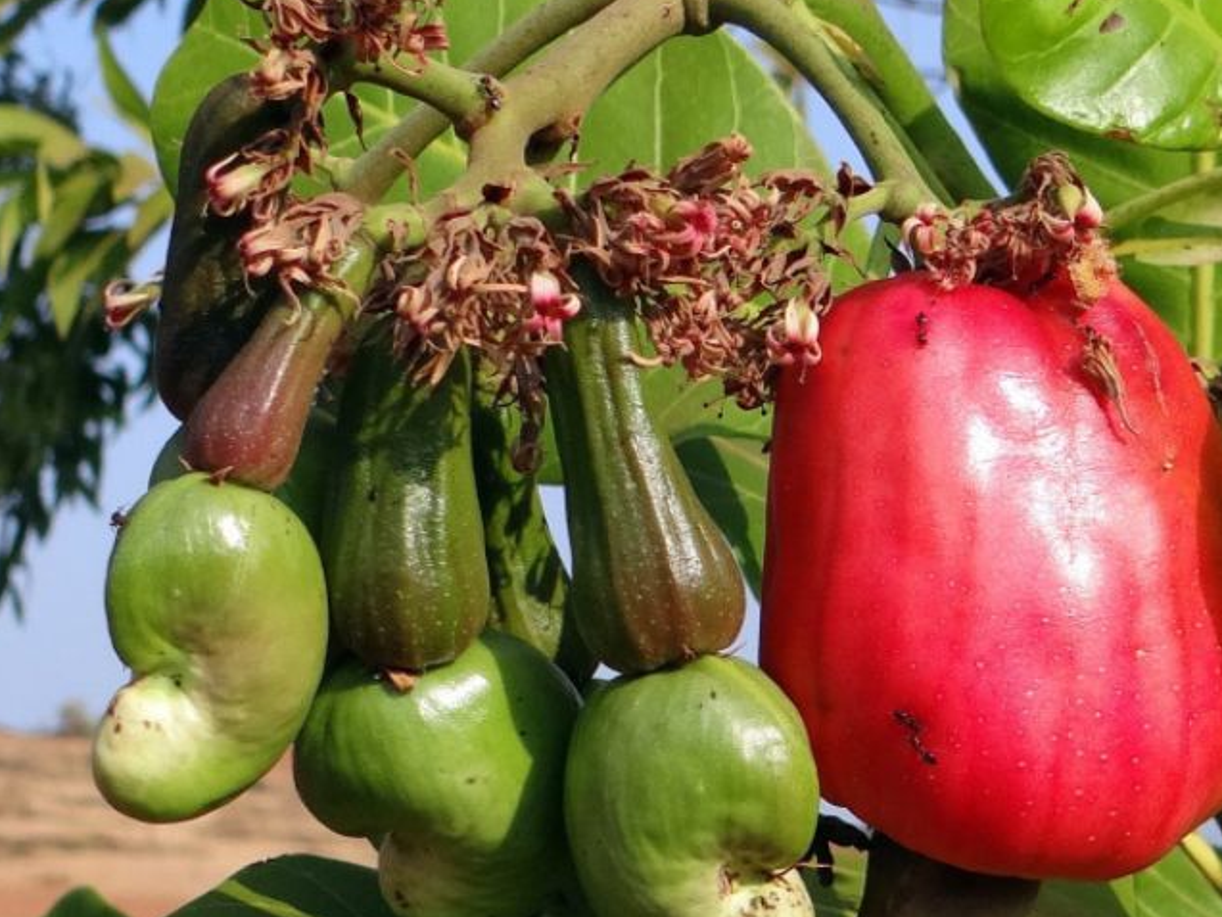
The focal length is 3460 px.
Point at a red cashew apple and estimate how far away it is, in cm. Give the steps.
Location: (1010, 574)
Edges: (921, 275), (1094, 875)
Size in pixels = sqrt((1094 - 921)**2 + (875 - 275)**2) = 624 px
Actual size ~ 7.0 cm
Distance from the camera = focal length * actual size / size in pixels = 3460 * 7.0 / 624 = 38.8 cm
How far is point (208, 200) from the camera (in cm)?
38.1
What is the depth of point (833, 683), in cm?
38.8
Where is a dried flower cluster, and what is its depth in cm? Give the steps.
Location: (641, 259)
Edges: (382, 300), (839, 250)
Size in pixels = sqrt((839 - 382)**2 + (300 - 250)**2) = 460 px
Actual size ~ 5.1 cm
Distance from the camera = focal length * actual size / size in pixels = 3460 * 5.1 / 460 = 38.4 cm
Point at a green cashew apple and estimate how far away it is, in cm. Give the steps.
Location: (632, 507)
Edges: (587, 284), (672, 664)
Size in pixels = sqrt((672 - 587)**2 + (664 - 284)**2) = 389 px
Actual size ~ 4.3 cm
Distance from the camera = focal length * actual size / size in pixels = 3460 * 4.3 / 389 = 38.2 cm
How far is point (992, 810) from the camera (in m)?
0.38
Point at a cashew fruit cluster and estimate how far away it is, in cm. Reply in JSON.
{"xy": [693, 766], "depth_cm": 36.4}
